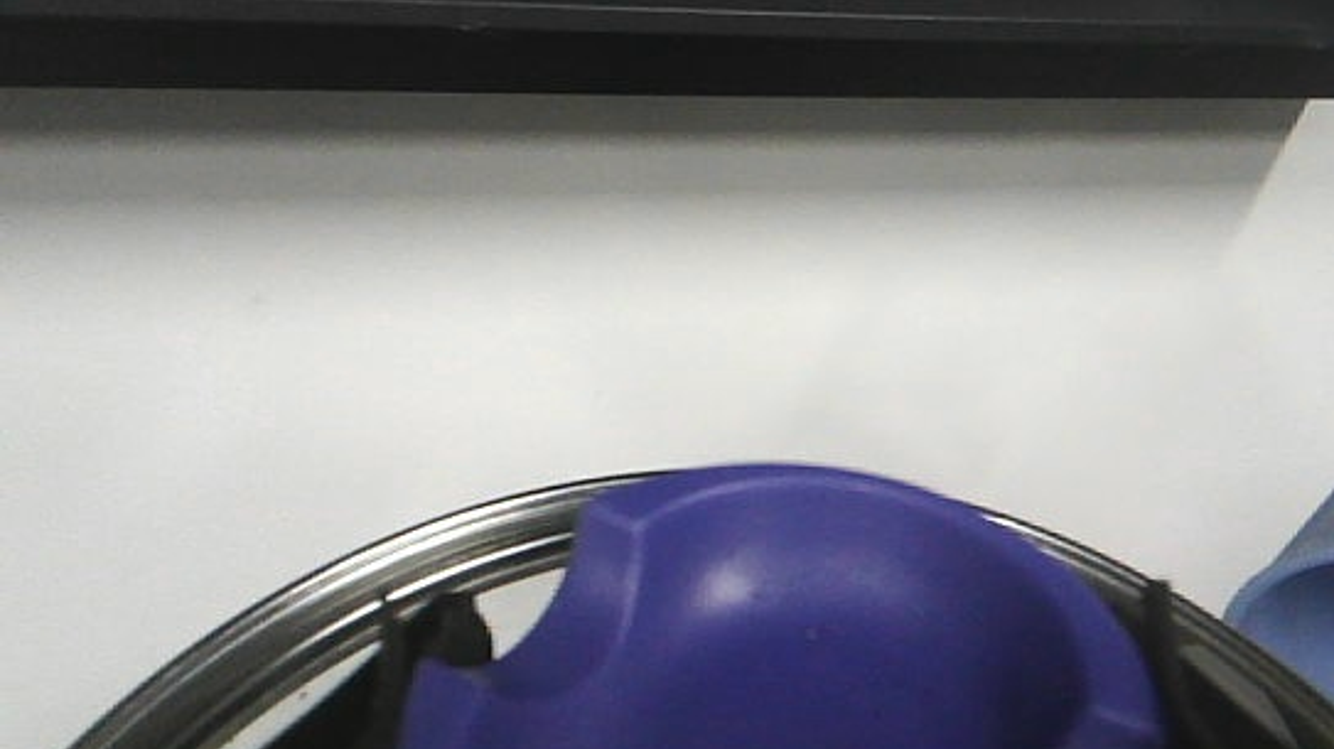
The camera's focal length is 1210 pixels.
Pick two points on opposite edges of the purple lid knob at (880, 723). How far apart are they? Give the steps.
True size ≈ 5.7 cm
Edges: (406, 723), (1158, 723)
Size in pixels = 1158 - 406 = 752 px
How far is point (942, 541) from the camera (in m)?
0.116
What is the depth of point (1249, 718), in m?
0.091
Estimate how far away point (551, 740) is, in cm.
9.8
